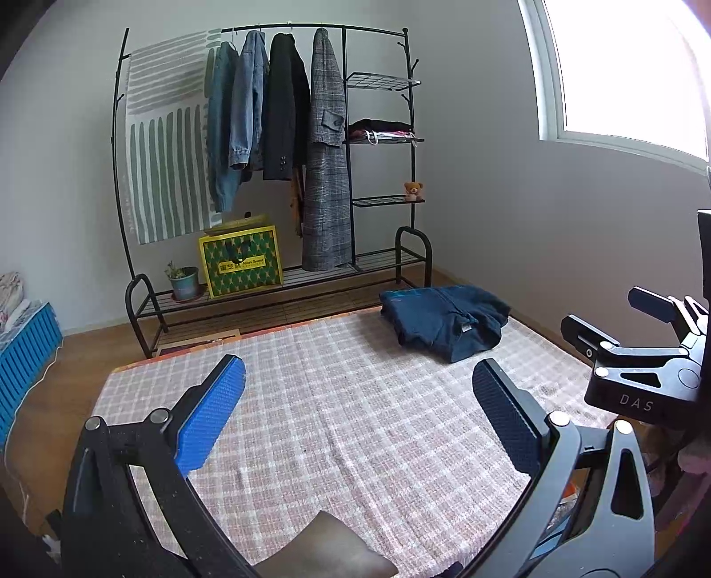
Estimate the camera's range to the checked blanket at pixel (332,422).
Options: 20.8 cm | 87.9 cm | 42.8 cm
42.8 cm
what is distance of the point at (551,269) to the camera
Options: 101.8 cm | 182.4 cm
101.8 cm
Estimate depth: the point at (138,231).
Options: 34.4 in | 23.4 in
34.4 in
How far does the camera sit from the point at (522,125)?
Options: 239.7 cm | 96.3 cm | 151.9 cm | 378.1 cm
96.3 cm
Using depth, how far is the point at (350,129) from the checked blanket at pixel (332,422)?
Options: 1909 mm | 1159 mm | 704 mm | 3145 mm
1159 mm
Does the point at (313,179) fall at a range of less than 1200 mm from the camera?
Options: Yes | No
Yes
